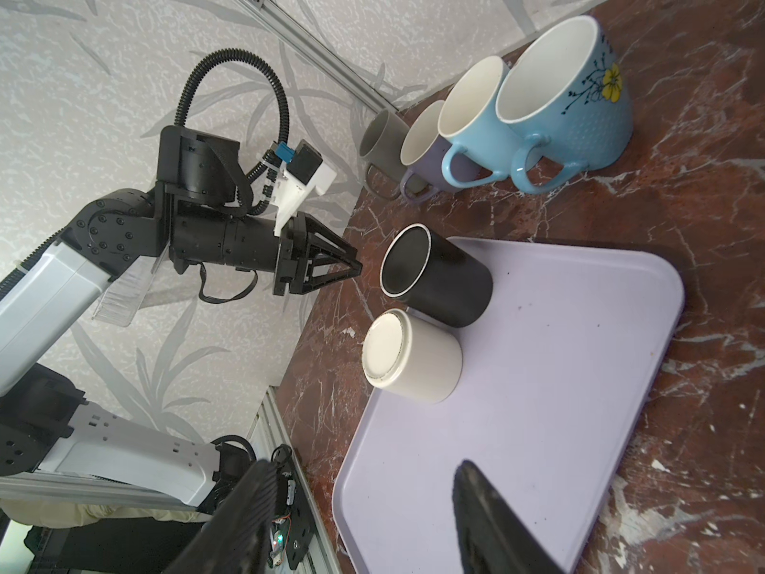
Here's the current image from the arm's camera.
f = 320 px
If some code reports x(the black mug @ (433,276)) < x(the flower-painted blue mug @ (563,102)) for this photo, which way across the image, right or left, does its x-axis run?
right
Would light from a torch held at the flower-painted blue mug @ (563,102) have to travel right or left across the picture to reach the black mug @ (433,276)?
left
